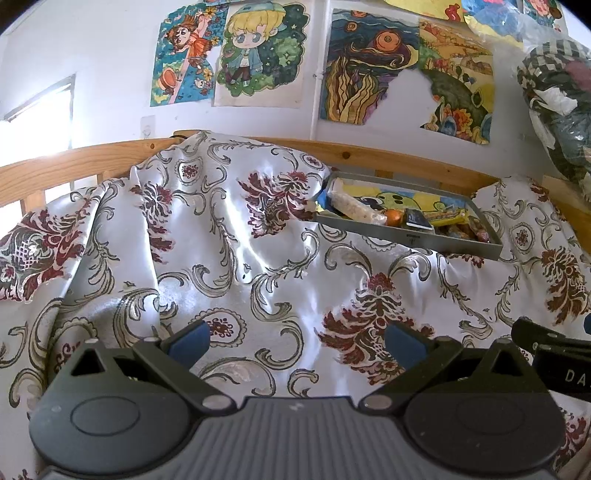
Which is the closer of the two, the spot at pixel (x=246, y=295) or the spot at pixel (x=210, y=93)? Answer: The spot at pixel (x=246, y=295).
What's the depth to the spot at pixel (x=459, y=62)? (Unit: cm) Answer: 55.4 cm.
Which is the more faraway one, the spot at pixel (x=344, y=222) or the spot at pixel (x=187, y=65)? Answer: The spot at pixel (x=187, y=65).
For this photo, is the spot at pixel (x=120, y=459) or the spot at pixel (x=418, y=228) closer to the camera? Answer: The spot at pixel (x=120, y=459).
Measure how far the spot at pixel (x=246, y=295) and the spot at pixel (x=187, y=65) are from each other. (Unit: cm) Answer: 77.9 cm.
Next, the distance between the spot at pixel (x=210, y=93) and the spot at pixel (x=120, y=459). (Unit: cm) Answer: 87.6 cm.
